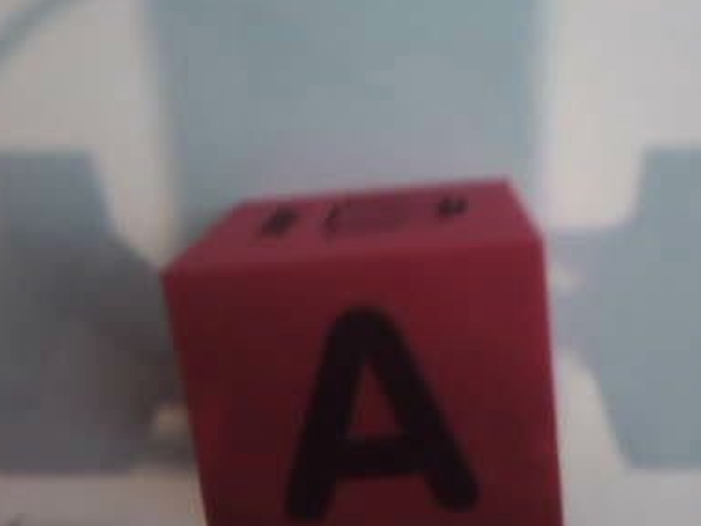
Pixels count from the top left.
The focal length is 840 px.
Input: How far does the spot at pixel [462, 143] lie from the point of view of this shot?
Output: 15.4cm
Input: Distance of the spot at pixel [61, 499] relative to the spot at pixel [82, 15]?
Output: 9.7cm
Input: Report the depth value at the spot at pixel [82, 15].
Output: 15.4cm
